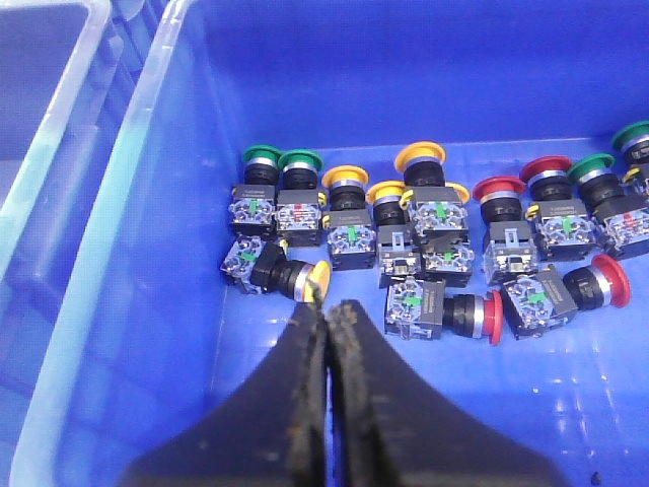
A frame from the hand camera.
depth excess of the point at column 546, row 408 over the point at column 255, row 394:
24.4 cm.
extra depth of the point at column 165, row 99 over the point at column 9, row 317:
5.6 cm.
camera-to-point at column 422, row 16 distance:
34.1 cm.
